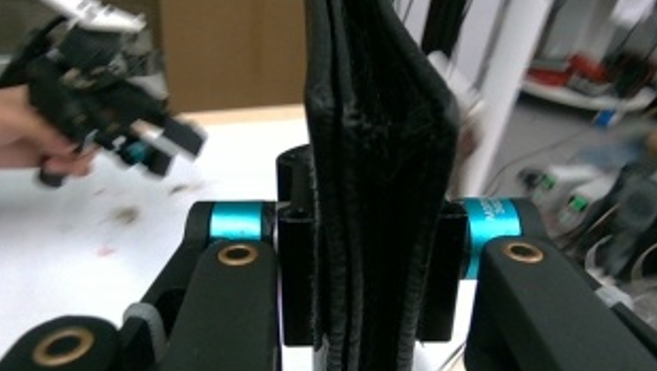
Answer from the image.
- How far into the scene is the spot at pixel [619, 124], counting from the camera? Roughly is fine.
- 103 in
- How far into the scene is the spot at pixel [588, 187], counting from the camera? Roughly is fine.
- 64 in
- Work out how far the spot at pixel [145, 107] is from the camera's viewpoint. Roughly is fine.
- 15 in
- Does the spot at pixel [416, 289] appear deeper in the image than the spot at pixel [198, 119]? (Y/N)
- N
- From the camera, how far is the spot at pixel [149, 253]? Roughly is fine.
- 16 in
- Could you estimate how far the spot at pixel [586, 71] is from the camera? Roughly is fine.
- 103 in
